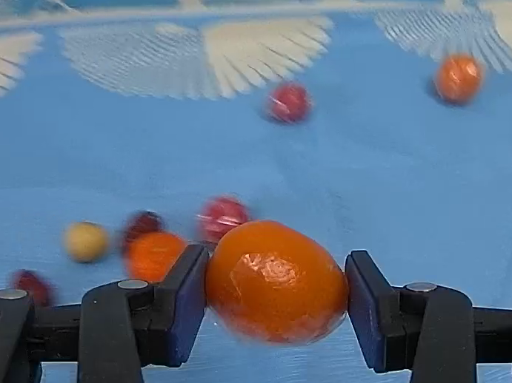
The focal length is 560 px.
Q1. Quick check: is the orange near <276, 288> less than 4.9 centimeters wide? Answer yes or no.
A1. yes

Q2. If the robot picked up the red fruit near <289, 105>, which way would it have to carry it in the image to reach the orange near <276, 288>, down or up?
A2. down

Q3. Given that the red fruit near <289, 105> won't move, must the yellow ball go left or right to reach it?
A3. right

Q4. With the orange near <276, 288> as the goal, is the required motion of the yellow ball to the left or to the right in the image?
A4. right

Q5. Would getting the orange near <276, 288> to the yellow ball involve moving it closer to the camera or farther from the camera?
A5. farther

